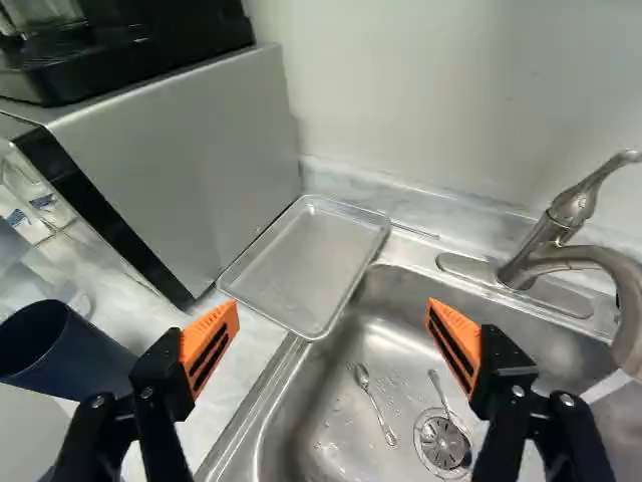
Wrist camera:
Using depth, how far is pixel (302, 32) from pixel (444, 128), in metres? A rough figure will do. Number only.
0.30
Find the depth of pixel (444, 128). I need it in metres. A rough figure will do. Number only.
0.42
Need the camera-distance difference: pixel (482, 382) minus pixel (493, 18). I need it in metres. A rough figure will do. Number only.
-0.19
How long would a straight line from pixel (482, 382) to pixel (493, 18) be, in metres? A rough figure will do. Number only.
0.44
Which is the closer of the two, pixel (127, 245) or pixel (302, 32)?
pixel (127, 245)
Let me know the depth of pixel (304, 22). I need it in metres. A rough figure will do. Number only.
0.40
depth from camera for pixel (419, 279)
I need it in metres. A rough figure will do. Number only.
0.48
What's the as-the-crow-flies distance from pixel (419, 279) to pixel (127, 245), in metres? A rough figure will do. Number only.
0.47
